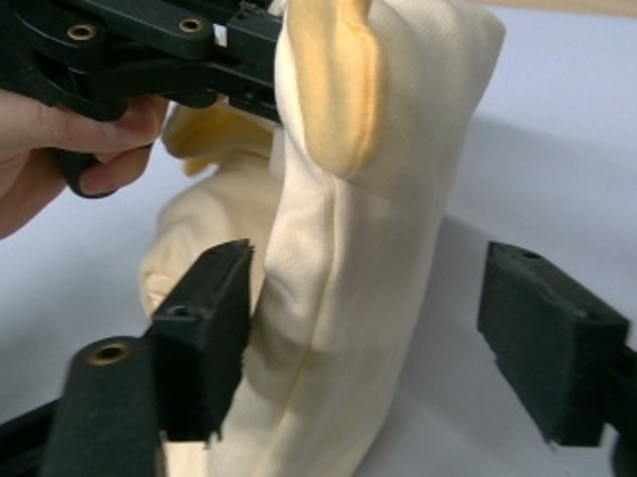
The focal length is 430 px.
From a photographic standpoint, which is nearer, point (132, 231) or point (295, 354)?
point (295, 354)

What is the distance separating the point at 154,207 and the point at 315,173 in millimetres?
270

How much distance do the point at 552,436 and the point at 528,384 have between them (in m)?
0.010

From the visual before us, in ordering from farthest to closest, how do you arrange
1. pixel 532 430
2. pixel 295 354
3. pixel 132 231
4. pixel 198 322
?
pixel 132 231 > pixel 532 430 > pixel 295 354 > pixel 198 322

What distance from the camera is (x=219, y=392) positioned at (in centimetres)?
7.3

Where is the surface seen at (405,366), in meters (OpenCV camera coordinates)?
(0.038, 0.057, 0.191)

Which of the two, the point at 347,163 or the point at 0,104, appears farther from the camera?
the point at 0,104

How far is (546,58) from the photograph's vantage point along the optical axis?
26.1cm

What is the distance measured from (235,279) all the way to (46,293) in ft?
0.972

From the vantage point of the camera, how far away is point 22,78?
0.346 ft

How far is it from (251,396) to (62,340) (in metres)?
0.243

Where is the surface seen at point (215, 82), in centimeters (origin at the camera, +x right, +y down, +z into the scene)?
(-2.8, -4.3, 11.8)

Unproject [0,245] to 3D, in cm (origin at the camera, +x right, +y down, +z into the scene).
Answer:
(-27.6, 0.6, 37.7)

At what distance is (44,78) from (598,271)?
0.683 feet

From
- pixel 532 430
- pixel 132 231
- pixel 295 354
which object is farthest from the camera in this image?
pixel 132 231

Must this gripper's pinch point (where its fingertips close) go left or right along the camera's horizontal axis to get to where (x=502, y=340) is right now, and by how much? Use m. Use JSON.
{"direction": "right", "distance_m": 0.028}

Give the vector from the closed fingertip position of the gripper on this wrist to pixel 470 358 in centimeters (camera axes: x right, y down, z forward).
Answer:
(5.4, 4.5, 7.0)

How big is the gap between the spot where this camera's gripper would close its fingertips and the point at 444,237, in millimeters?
121

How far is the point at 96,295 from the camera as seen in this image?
0.293 metres

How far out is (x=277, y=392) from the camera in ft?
0.303

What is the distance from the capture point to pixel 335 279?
8.3 centimetres

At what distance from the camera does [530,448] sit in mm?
157

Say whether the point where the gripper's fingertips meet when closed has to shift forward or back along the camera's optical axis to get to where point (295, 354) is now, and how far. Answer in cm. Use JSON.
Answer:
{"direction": "back", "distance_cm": 2.3}

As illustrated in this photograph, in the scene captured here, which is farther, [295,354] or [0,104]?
[0,104]

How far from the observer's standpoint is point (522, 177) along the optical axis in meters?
0.222

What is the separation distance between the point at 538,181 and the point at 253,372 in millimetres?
185

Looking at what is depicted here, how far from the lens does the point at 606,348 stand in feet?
0.219
